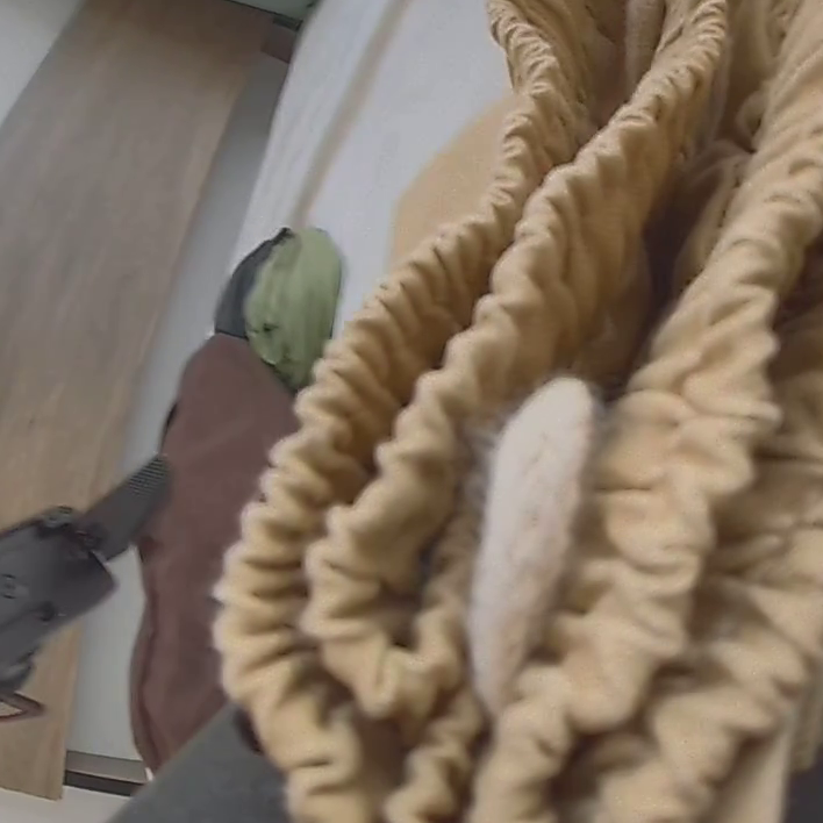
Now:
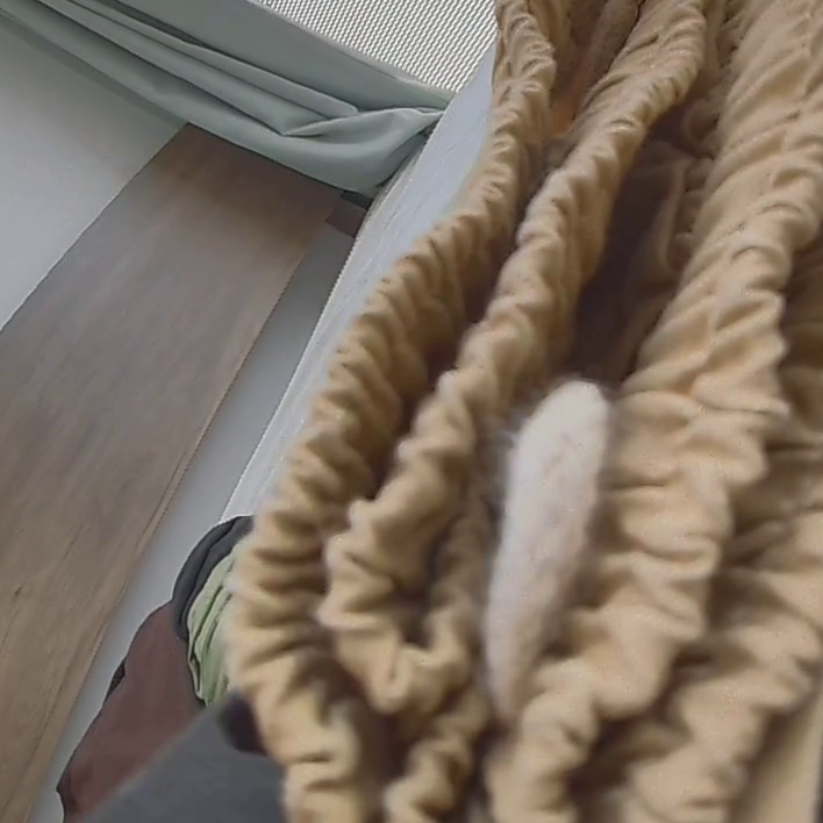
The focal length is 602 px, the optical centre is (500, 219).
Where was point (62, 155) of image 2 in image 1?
out of view
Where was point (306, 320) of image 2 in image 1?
[257, 136]
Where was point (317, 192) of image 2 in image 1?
[250, 18]
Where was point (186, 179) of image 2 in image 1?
[121, 16]
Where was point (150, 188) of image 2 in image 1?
[88, 29]
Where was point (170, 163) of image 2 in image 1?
[103, 2]
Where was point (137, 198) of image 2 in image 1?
[77, 39]
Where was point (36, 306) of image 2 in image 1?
out of view
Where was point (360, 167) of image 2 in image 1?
out of view
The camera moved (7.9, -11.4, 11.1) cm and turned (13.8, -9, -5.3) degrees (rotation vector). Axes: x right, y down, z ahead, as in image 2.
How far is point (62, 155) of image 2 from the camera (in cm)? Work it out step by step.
In image 1: out of view, so can't triangulate
Estimated depth ≈ 110.2 cm
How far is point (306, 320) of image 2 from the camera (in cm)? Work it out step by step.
In image 1: (257, 136)
Lens distortion: too large to triangulate
Estimated depth ≈ 112.8 cm
